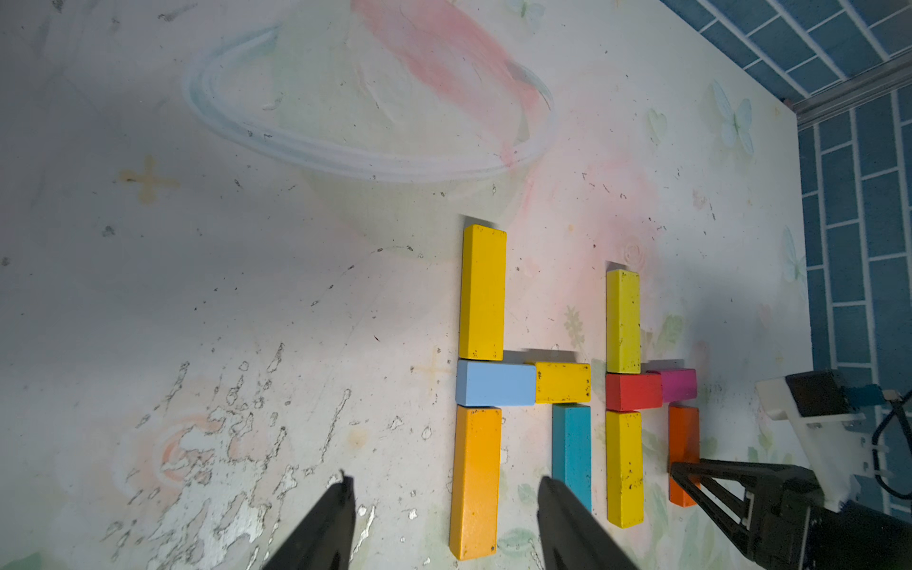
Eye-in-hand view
<question>The short light blue wooden block at (495, 384): how far in front of the fingers, along the direction the hand points? I need it in inches. A rough figure will do. Reply in plain English.</question>
<answer>Looks like 4 inches.</answer>
<question>Where's the short yellow wooden block at (482, 240) relative to the claw, left or right? Reply in plain English.</question>
<answer>Confirmed: right.</answer>
<question>How deep is the short yellow wooden block at (482, 240) relative to the fingertips, in the gripper's pointing direction? I need it in inches. A rough figure will do. Reply in plain English.</question>
<answer>About 6 inches.</answer>
